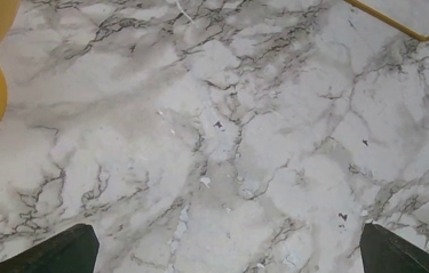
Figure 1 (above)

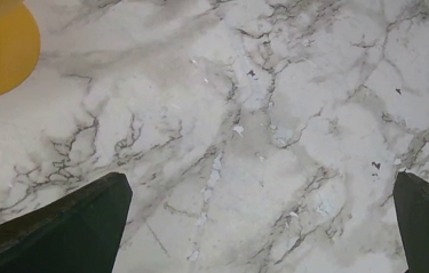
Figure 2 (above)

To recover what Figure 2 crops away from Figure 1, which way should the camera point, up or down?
Up.

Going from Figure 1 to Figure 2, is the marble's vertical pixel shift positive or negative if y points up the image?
Positive.

